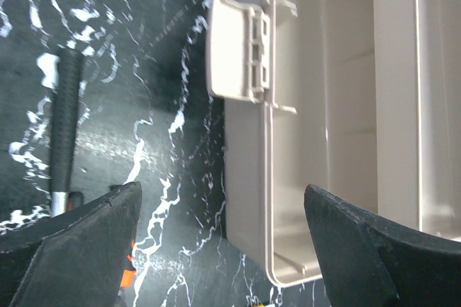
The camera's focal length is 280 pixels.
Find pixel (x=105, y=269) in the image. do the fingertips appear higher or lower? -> higher
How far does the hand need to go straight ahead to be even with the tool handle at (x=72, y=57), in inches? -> about 5.8 in
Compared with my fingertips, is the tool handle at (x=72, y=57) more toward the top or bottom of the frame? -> top
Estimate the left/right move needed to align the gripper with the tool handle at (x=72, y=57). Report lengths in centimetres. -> left: 13.9 cm
